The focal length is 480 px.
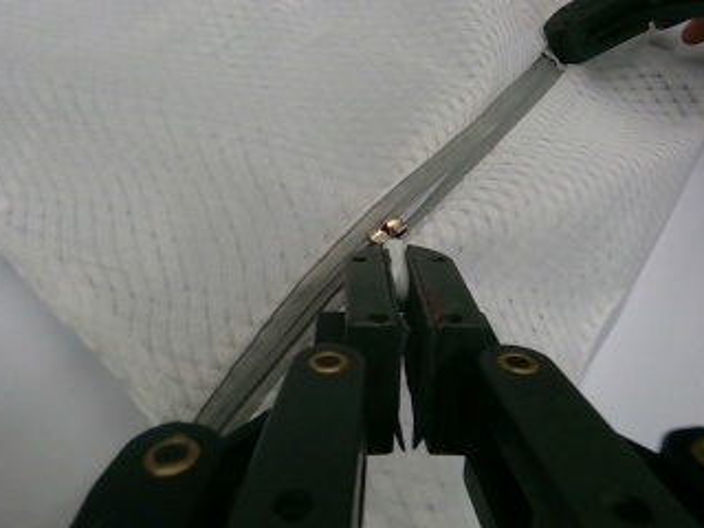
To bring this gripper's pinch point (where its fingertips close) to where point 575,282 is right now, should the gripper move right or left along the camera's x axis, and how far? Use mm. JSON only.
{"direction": "right", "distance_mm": 80}

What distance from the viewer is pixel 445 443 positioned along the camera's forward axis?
0.079 metres

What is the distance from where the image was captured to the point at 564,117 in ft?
0.736

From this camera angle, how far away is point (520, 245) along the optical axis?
187 millimetres

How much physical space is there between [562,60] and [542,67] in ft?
0.040

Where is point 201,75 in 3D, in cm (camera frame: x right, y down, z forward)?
(-6.6, -8.2, 20.7)

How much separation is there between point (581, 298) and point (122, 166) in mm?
185

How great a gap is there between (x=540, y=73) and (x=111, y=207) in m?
0.204

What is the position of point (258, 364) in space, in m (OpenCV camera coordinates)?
(-0.028, 0.030, 0.144)

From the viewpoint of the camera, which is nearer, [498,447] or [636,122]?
[498,447]

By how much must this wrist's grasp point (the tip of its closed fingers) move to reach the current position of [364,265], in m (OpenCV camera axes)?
(-0.006, -0.002, -0.010)

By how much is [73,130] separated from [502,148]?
0.583 ft

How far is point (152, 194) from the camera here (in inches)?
6.87

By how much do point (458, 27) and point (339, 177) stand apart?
10.6 cm

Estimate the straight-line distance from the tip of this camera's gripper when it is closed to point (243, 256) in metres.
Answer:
0.070

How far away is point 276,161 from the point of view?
18.6 centimetres

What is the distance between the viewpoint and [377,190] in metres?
0.183

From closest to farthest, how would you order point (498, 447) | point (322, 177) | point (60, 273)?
1. point (498, 447)
2. point (60, 273)
3. point (322, 177)

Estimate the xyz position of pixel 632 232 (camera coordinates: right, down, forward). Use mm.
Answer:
(120, -14, 204)

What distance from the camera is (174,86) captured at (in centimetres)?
20.3

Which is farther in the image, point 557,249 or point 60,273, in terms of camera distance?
point 557,249

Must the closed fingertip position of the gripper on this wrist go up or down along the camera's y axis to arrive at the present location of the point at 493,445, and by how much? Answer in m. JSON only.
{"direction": "down", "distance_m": 0.023}

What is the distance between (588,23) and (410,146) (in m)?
0.110

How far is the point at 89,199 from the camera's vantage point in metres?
0.172

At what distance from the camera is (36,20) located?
0.693ft

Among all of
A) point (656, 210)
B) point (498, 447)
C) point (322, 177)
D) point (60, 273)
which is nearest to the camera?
point (498, 447)

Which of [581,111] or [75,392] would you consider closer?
[75,392]
